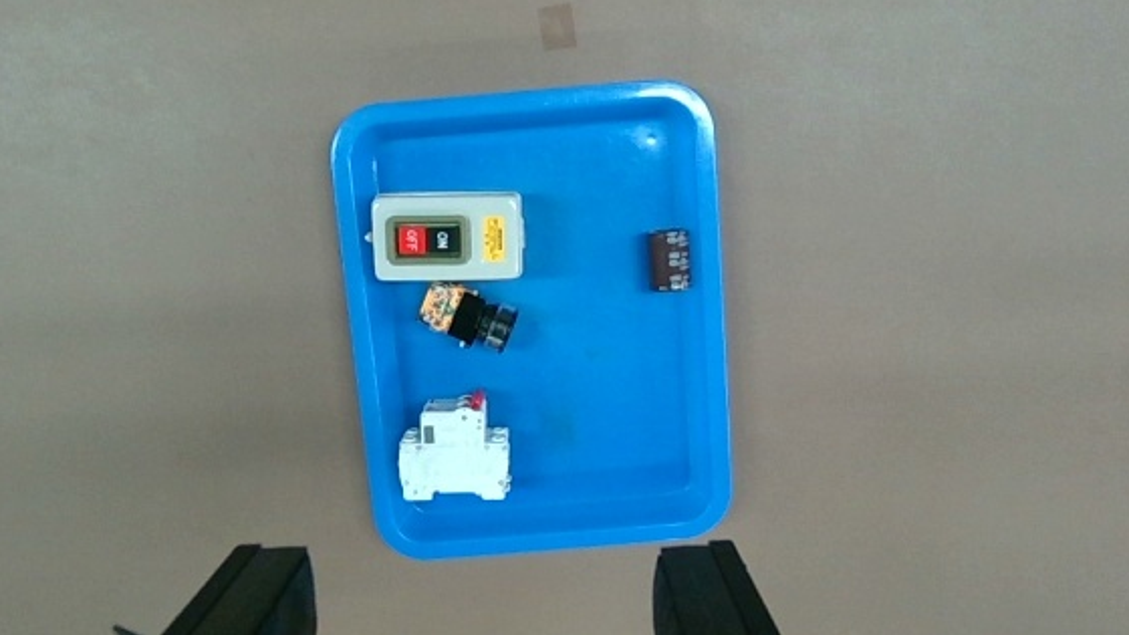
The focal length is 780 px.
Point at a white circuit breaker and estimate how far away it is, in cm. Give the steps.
Pixel: (450, 454)
Edges: (399, 447), (508, 445)
Size in pixels = sqrt((508 - 399)^2 + (447 - 445)^2) = 109 px
True size ≈ 7.8 cm
Distance = focal length * true size / size in pixels = 780 * 7.8 / 109 = 55.8 cm
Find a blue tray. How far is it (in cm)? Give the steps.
Pixel: (605, 384)
Edges: (517, 94), (556, 548)
Size in pixels = sqrt((556 - 517)^2 + (548 - 94)^2) = 456 px
True size ≈ 32.7 cm
Distance = focal length * true size / size in pixels = 780 * 32.7 / 456 = 55.9 cm
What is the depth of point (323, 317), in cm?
58.0
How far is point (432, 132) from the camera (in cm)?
55.2
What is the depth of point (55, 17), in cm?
54.5
